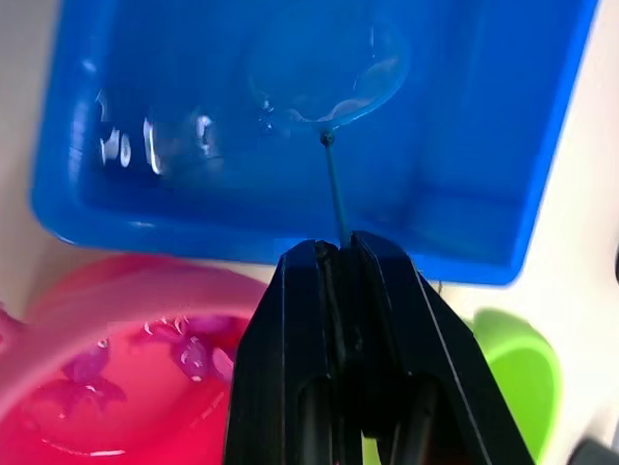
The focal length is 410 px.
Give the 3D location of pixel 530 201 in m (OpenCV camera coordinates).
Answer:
(0.108, -0.015, 0.198)

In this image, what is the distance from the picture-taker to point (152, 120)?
15.4 cm

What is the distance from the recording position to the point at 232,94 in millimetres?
167

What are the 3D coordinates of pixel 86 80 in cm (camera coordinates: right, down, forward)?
(-6.3, -4.3, 11.4)

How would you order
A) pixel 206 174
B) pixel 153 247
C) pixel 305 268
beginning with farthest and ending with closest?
pixel 206 174 → pixel 153 247 → pixel 305 268

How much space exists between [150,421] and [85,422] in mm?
26

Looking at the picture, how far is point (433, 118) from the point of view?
0.226 metres

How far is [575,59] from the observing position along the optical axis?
7.76 inches

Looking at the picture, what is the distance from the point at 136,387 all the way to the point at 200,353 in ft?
0.097

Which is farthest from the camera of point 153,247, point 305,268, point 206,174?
point 206,174

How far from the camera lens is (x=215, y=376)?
18.7cm

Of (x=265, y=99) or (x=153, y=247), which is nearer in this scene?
(x=153, y=247)

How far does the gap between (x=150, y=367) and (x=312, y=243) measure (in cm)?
12.8

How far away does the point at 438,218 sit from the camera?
0.748ft

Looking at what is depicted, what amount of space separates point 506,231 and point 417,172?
0.057m

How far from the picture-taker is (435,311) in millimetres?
65

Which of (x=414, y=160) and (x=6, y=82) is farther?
(x=414, y=160)

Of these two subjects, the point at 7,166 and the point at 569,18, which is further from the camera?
the point at 569,18

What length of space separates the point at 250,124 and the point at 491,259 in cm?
13.4

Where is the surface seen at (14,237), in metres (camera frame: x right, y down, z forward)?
(-0.106, 0.002, 0.144)

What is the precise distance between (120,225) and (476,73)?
20.8 centimetres

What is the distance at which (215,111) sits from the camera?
0.542ft

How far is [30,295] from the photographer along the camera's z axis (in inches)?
5.74
